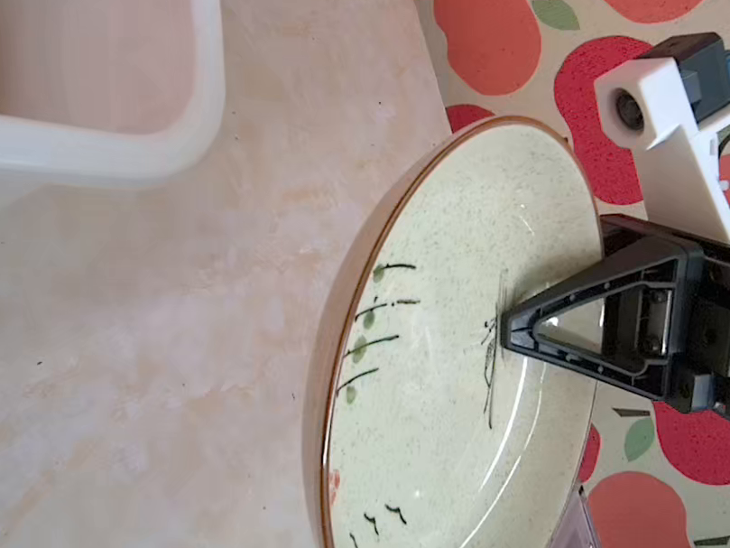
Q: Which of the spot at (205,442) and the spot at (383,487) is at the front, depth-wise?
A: spot at (383,487)
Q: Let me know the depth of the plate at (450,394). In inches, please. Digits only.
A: 9.2
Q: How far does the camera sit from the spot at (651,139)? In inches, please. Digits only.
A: 9.8
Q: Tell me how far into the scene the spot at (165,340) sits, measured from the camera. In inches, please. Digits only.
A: 15.3
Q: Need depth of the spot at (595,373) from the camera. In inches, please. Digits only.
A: 10.5
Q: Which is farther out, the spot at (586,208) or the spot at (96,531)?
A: spot at (96,531)
